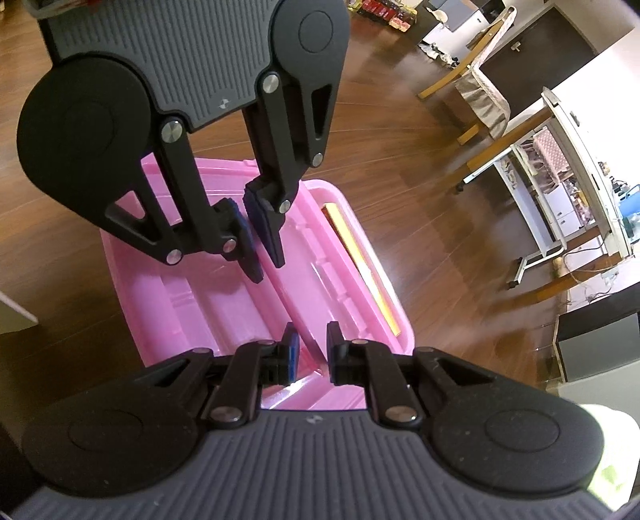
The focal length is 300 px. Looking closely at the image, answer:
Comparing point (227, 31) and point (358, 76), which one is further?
point (358, 76)

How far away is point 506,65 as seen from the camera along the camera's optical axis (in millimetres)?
2904

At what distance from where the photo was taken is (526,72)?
271.9cm

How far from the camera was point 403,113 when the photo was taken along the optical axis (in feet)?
4.392

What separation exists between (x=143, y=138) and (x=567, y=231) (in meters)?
2.855

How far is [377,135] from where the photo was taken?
3.583 feet

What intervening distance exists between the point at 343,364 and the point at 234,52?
0.352 feet

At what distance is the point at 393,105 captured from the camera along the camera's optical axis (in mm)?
1319

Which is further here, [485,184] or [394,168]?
[485,184]

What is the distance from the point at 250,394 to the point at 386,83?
5.732 ft

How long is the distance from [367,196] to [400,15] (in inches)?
108.21

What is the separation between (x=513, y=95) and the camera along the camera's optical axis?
2972 mm

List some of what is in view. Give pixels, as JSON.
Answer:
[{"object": "pink bin", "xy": [394, 320]}, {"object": "lid", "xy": [224, 296]}]

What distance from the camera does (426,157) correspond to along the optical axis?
1.255 m

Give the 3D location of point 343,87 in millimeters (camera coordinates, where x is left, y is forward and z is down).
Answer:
(-113, 1125, -742)

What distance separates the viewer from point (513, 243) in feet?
5.001

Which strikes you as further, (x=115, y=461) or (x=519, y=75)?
(x=519, y=75)

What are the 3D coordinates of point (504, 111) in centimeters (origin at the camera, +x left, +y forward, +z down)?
(-111.5, 135.2, -87.8)
